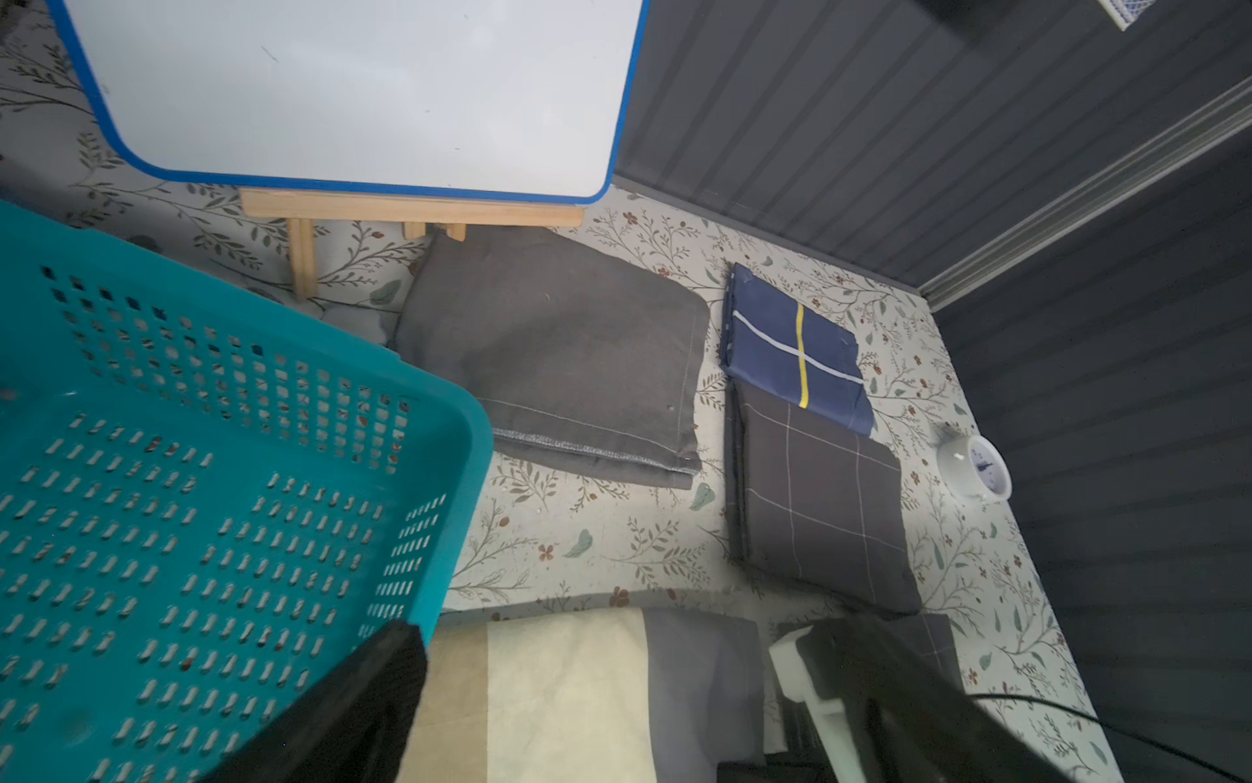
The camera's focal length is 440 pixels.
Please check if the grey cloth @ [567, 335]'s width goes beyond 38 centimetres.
No.

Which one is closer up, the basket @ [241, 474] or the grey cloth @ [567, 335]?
The basket.

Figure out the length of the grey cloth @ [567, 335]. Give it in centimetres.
25.5 centimetres.

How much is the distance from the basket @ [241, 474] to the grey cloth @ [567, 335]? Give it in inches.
9.0 inches.

